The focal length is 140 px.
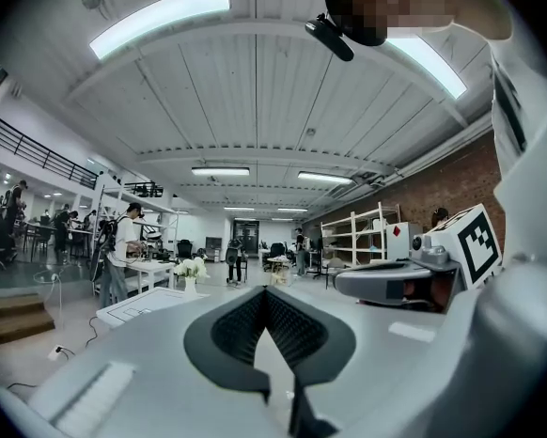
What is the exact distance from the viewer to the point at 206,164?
276.2cm

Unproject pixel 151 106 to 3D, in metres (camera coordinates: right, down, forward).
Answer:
(-1.643, -1.554, 1.205)

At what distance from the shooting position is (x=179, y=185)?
12.962 feet

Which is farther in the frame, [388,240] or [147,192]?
[147,192]

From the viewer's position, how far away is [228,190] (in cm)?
425.6

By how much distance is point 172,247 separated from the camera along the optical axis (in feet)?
11.210

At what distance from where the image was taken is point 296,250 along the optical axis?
492.4 cm

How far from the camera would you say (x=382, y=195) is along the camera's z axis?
3.218 metres

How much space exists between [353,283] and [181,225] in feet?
19.282

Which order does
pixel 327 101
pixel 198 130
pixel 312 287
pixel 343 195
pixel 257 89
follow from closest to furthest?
pixel 257 89 → pixel 327 101 → pixel 198 130 → pixel 312 287 → pixel 343 195

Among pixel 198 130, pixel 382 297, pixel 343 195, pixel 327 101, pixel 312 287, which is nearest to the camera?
pixel 382 297

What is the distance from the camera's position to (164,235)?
3026 mm

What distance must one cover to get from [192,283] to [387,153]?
375.8 cm

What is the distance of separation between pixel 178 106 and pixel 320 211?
5.134 metres

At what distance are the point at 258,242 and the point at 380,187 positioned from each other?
163.10 inches

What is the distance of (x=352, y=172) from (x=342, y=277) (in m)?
3.774

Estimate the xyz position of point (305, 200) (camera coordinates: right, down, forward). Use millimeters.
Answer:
(1174, -661, 5031)

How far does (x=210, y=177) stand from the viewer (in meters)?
2.886

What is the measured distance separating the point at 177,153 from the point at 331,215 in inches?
204.36

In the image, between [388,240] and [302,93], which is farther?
[388,240]

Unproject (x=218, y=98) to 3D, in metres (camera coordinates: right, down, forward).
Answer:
(-0.665, -1.523, 1.361)

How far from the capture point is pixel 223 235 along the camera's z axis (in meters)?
4.986

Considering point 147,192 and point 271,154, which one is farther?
point 147,192
